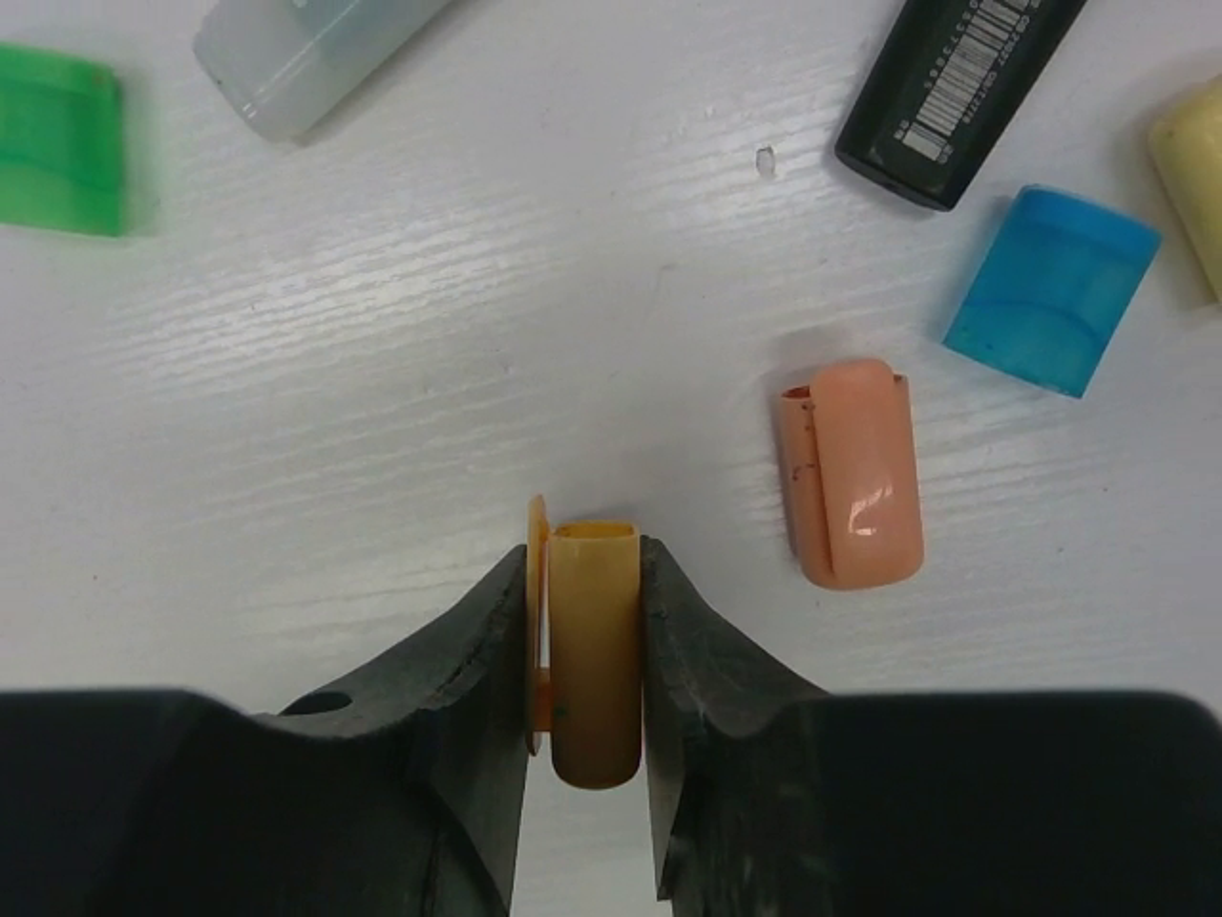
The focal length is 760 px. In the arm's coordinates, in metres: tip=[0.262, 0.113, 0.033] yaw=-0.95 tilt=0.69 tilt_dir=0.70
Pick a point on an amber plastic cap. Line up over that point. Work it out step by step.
Amber plastic cap: pixel (592, 669)
Spot straight below the gripper: (588, 561)
Offset right in the image: about 0.004 m
Offset up in the image: about -0.009 m
Image right, in the arm's axes = (cos(yaw), sin(yaw)) = (cos(-0.95), sin(-0.95)) = (0.582, -0.813)
Image up, in the arm's axes = (-sin(yaw), cos(yaw)) = (0.813, 0.582)
Move = offset right * image right + offset up * image up = 0.004 * (0.582, -0.813) + (-0.009) * (0.813, 0.582) = (-0.005, -0.008) m
Goal = tip + move = (0.262, 0.113) + (-0.005, -0.008) = (0.257, 0.105) m
Length of the move = sqrt((-0.005)^2 + (-0.008)^2) = 0.009 m
Lined up before the move (within 0.02 m)? 0.009 < 0.02, so yes
